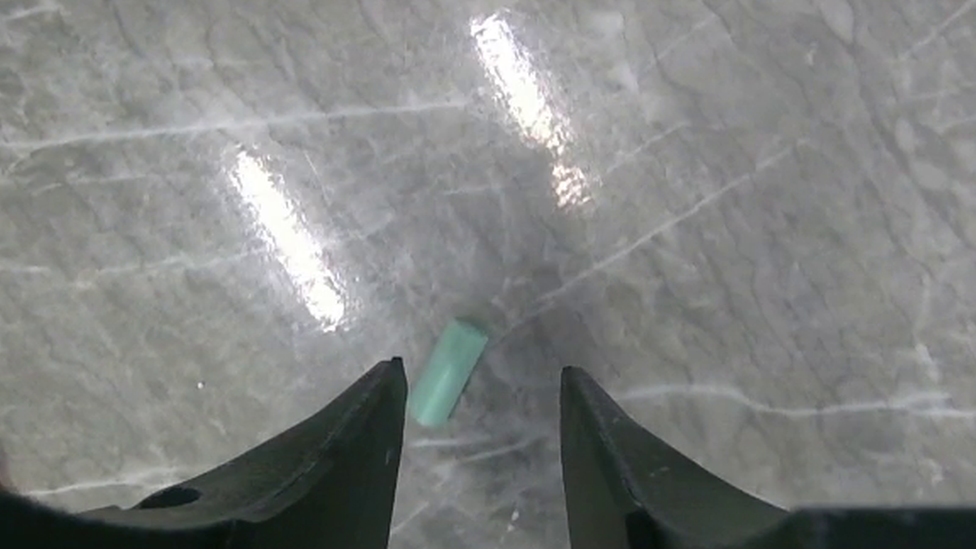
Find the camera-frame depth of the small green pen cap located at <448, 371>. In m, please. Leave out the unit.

0.193

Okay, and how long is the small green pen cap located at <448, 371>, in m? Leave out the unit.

0.035

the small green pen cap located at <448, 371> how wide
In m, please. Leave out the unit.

0.014

